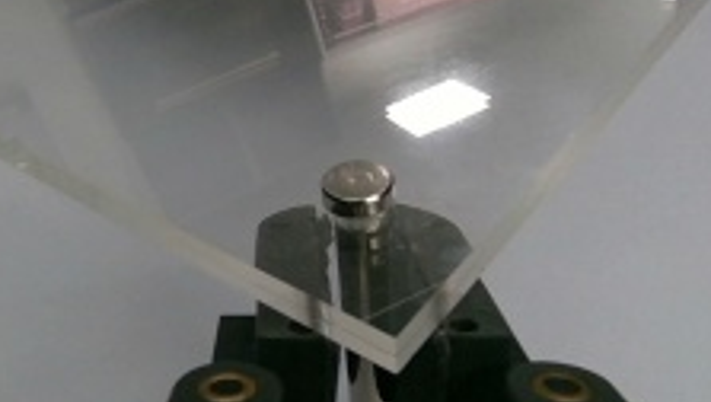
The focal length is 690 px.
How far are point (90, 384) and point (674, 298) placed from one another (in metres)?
0.12

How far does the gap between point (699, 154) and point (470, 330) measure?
14.2 centimetres

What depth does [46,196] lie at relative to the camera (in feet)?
0.51

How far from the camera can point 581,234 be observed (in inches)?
6.66

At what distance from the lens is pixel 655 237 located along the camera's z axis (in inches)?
6.74

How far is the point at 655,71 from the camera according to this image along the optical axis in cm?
21.8

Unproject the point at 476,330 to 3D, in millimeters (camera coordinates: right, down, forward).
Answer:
(13, 14, 78)

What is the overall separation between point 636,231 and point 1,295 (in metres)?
0.14

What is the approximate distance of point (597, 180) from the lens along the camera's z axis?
0.18 meters

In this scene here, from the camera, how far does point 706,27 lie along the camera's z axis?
24.0cm

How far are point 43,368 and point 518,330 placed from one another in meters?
0.10

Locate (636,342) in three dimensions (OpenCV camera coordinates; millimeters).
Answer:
(58, 30, 149)

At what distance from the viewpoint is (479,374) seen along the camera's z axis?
77 millimetres

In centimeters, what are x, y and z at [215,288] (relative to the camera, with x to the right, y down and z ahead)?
(-2.9, 1.8, 14.0)

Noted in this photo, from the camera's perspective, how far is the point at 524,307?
0.497 ft

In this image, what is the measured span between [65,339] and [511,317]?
92 millimetres

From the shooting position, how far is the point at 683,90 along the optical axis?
214mm
